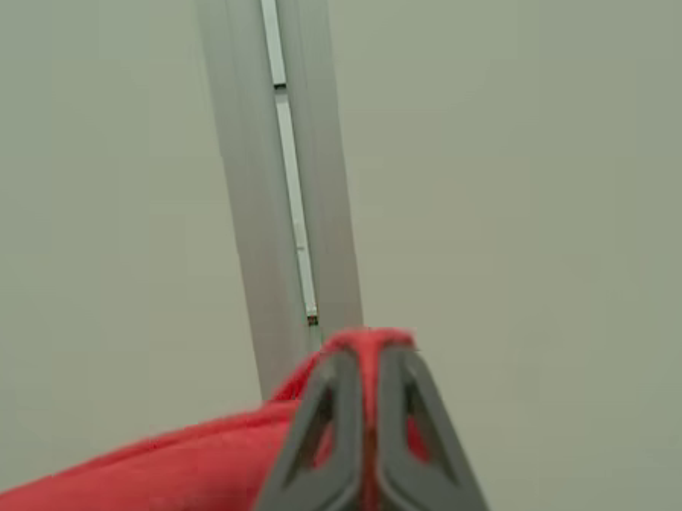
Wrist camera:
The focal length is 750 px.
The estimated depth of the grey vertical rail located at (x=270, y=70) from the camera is 0.484 metres.
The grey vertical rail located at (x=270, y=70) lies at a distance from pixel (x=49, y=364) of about 0.263 metres.
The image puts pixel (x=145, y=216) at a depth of 0.509 metres.
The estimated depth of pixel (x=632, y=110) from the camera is 0.455 metres.
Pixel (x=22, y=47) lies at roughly 0.499 metres from the camera.
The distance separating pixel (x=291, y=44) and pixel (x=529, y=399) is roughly 0.277 metres.
